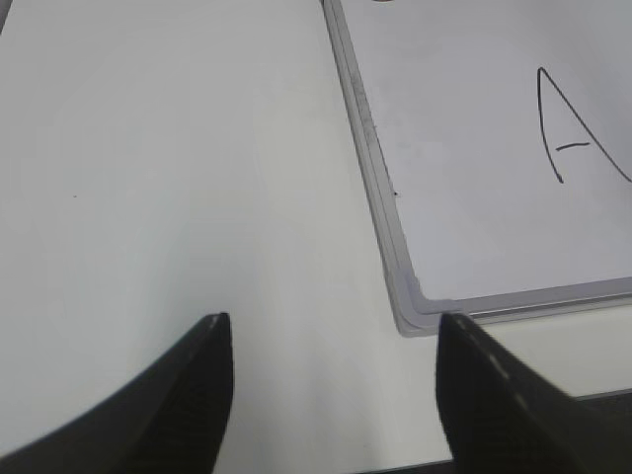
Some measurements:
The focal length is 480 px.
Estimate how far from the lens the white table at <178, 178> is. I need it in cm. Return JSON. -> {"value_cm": 44.0}
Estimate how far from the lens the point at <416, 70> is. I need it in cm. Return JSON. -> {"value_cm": 50.2}
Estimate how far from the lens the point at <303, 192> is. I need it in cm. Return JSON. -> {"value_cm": 42.6}
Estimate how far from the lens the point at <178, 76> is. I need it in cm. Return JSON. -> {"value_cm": 51.5}
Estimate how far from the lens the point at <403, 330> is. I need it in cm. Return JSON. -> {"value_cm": 35.5}
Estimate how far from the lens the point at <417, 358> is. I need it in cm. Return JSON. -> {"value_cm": 34.3}
